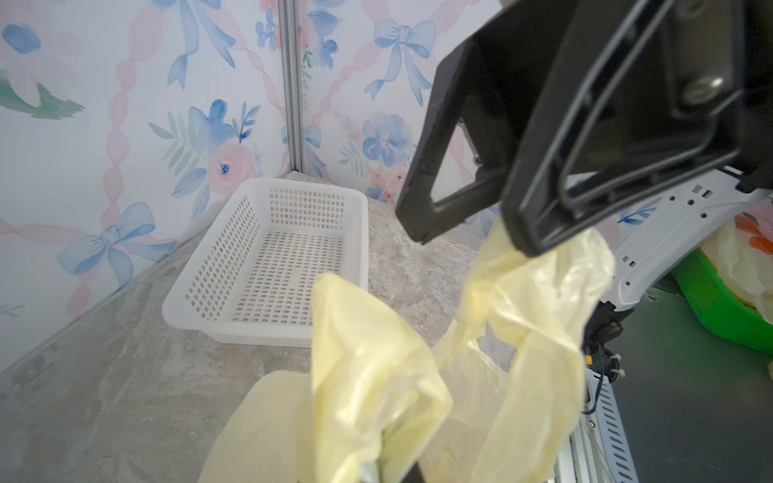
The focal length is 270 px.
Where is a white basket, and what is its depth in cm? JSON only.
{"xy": [288, 230], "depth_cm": 62.0}
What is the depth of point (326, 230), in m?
0.629
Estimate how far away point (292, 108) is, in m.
0.747
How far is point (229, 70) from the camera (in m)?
0.561
